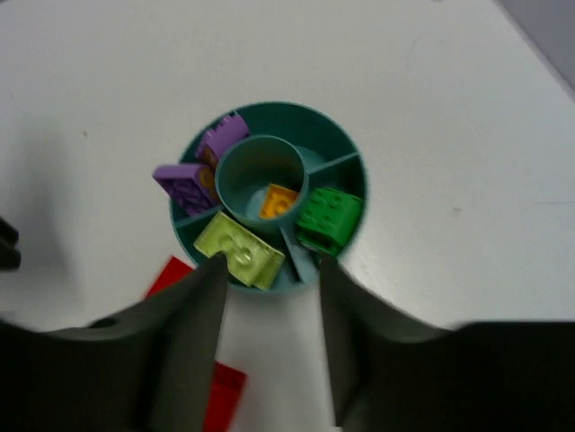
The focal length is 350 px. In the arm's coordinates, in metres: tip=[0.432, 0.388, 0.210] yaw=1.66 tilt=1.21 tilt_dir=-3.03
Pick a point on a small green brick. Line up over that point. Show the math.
Small green brick: pixel (328, 220)
Spot straight below the gripper: (288, 290)
Error right in the image ≈ 0.028 m
Error up in the image ≈ 0.046 m
Image right, in the arm's axes = (cos(yaw), sin(yaw)) = (cos(1.66), sin(1.66)) = (-0.089, 0.996)
Image up, in the arm's axes = (-sin(yaw), cos(yaw)) = (-0.996, -0.089)
Move = error right * image right + error up * image up = 0.028 * (-0.089, 0.996) + 0.046 * (-0.996, -0.089) = (-0.048, 0.024) m
New position = tip + move = (0.432, 0.388) + (-0.048, 0.024) = (0.384, 0.412) m
Length of the move = sqrt((-0.048)^2 + 0.024^2) = 0.054 m
Lined up already (within 0.02 m)? 0.054 >= 0.02, so no
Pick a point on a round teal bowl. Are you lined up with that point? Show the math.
Round teal bowl: pixel (290, 155)
Spot straight below the gripper: (288, 290)
Error right in the image ≈ 0.002 m
Error up in the image ≈ 0.092 m
Image right, in the arm's axes = (cos(yaw), sin(yaw)) = (cos(1.66), sin(1.66)) = (-0.089, 0.996)
Image up, in the arm's axes = (-sin(yaw), cos(yaw)) = (-0.996, -0.089)
Move = error right * image right + error up * image up = 0.002 * (-0.089, 0.996) + 0.092 * (-0.996, -0.089) = (-0.092, -0.006) m
New position = tip + move = (0.432, 0.388) + (-0.092, -0.006) = (0.340, 0.382) m
Length of the move = sqrt((-0.092)^2 + (-0.006)^2) = 0.092 m
Lined up (within 0.02 m)? 0.092 >= 0.02, so no
